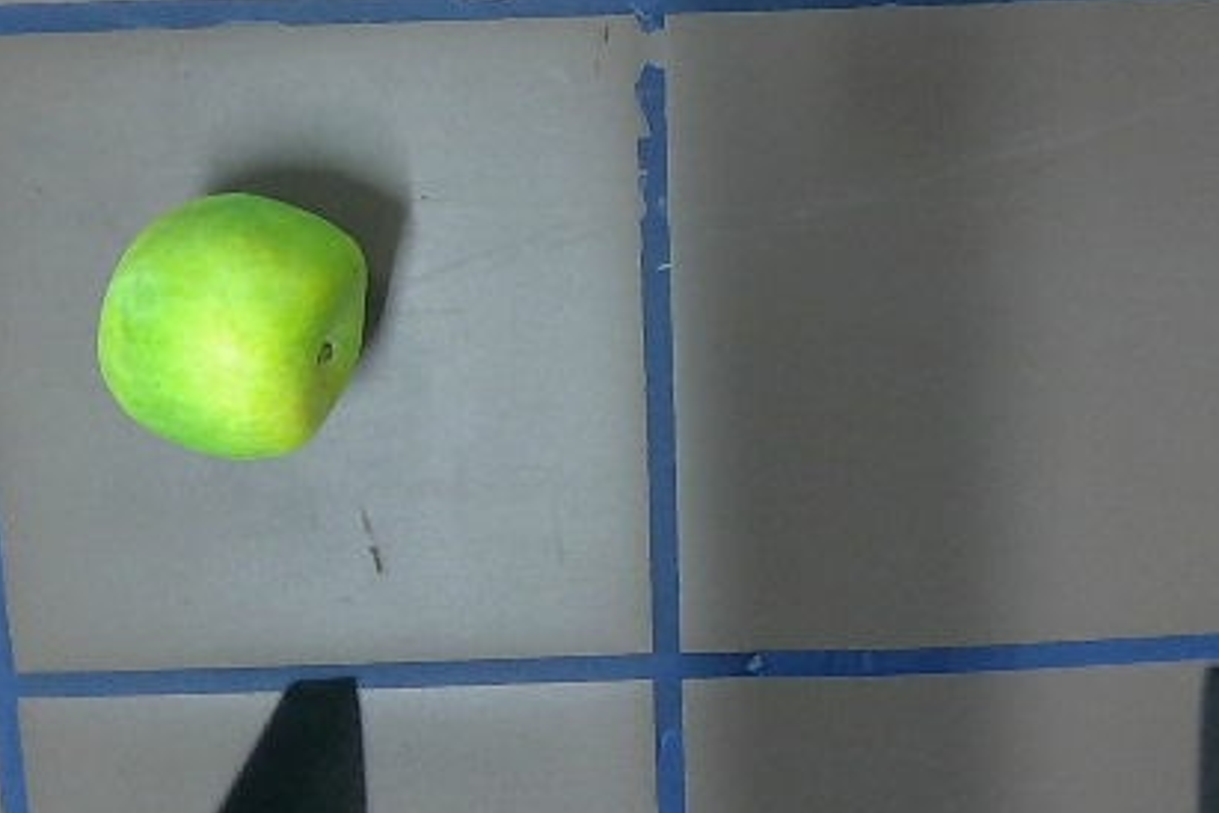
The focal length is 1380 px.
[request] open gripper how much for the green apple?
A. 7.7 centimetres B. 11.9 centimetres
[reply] A. 7.7 centimetres
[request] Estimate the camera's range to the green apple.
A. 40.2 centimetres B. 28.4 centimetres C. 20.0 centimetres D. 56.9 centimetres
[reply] A. 40.2 centimetres
